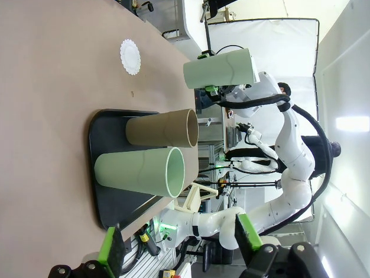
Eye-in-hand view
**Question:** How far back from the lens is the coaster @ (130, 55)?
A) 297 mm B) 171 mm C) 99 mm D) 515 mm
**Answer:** D

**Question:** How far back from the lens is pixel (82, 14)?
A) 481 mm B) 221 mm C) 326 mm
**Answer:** C

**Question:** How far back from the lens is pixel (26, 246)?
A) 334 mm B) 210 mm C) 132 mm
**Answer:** B

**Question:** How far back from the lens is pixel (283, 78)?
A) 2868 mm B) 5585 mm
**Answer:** A

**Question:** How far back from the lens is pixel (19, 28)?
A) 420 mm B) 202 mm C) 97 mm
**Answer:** B

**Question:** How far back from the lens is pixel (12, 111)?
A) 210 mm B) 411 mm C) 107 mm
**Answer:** A

